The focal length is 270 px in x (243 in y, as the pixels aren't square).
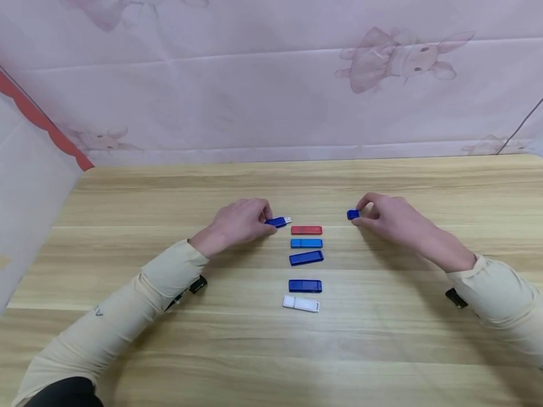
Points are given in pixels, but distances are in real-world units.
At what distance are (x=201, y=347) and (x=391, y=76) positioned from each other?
562mm

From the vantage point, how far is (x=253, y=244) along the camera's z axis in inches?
19.21

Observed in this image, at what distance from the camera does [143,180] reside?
594 millimetres

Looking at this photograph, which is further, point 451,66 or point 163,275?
point 451,66

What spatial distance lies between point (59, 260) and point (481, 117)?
2.750 ft

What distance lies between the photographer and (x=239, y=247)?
0.485 m

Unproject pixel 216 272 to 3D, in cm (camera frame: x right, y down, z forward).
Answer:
(-9.3, 13.1, 45.7)

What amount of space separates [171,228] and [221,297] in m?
0.185

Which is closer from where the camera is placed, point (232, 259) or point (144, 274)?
point (144, 274)

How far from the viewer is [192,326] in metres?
0.413

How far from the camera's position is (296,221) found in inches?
20.13

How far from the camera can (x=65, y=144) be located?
569 mm

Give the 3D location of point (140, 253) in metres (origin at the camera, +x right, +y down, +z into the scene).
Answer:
(-0.243, 0.102, 0.493)

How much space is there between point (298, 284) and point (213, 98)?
39.7cm

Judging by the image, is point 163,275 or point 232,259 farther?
point 232,259

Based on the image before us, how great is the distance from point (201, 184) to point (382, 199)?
1.182ft

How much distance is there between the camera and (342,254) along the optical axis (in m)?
0.467

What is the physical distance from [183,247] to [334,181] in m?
0.345

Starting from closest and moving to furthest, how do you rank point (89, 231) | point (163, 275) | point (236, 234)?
point (163, 275)
point (236, 234)
point (89, 231)

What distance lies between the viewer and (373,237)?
46.3 cm

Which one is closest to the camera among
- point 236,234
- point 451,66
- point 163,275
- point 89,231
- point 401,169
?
point 163,275

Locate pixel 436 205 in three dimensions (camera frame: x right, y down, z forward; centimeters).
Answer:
(30.9, 0.4, 52.4)

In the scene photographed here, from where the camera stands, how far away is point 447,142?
57.0cm
